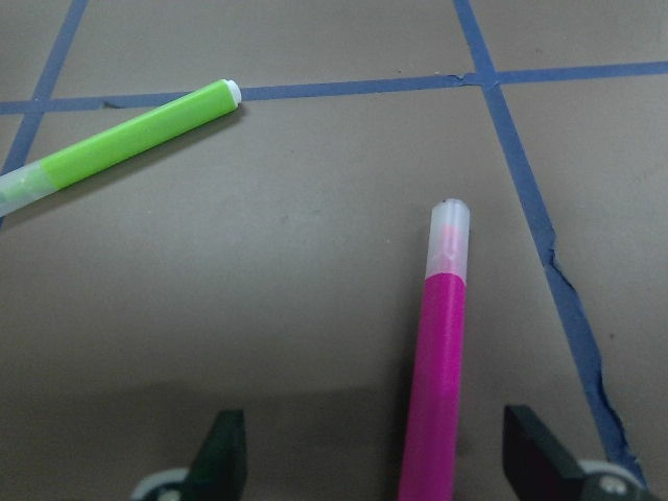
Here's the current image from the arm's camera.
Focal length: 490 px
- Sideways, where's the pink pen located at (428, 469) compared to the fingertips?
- I'd say 16 mm to the right.
